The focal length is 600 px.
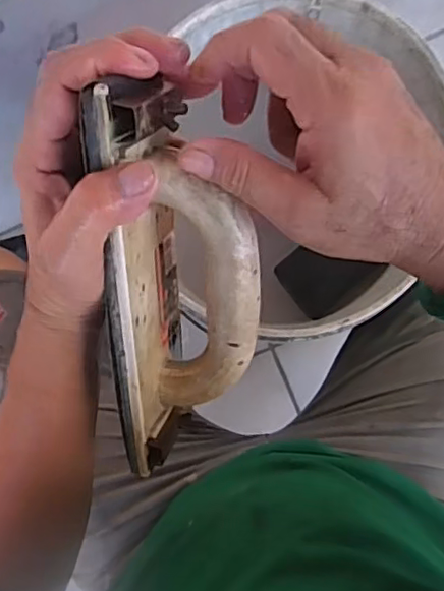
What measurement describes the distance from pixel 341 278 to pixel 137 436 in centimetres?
36.0

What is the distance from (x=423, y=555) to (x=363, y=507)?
5.5 cm

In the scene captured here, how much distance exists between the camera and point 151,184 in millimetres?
280

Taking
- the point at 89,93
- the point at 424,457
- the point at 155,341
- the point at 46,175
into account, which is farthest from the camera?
the point at 424,457

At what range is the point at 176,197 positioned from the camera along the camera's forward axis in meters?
0.312

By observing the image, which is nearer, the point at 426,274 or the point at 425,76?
the point at 426,274

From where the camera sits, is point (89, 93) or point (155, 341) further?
point (155, 341)

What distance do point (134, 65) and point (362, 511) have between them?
1.060ft

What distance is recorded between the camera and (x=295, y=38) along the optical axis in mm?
279

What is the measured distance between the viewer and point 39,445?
0.368 m

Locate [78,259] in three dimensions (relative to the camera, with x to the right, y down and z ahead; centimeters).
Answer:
(-7.0, -1.6, 29.7)

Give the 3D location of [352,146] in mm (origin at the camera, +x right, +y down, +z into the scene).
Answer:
(56, -62, 277)

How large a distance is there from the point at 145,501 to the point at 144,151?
0.335 m

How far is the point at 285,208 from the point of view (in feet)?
0.960

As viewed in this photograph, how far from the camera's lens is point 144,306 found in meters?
0.338

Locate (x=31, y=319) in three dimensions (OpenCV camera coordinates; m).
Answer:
(-0.111, 0.015, 0.347)

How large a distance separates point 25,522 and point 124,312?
16.7 centimetres

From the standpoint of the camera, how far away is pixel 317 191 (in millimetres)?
290

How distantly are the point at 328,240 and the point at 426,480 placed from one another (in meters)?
0.327

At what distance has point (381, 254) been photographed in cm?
30.0

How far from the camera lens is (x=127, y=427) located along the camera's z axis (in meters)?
0.354

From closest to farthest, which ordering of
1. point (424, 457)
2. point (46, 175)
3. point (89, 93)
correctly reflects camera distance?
point (89, 93) → point (46, 175) → point (424, 457)

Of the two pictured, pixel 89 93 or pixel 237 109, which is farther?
pixel 237 109
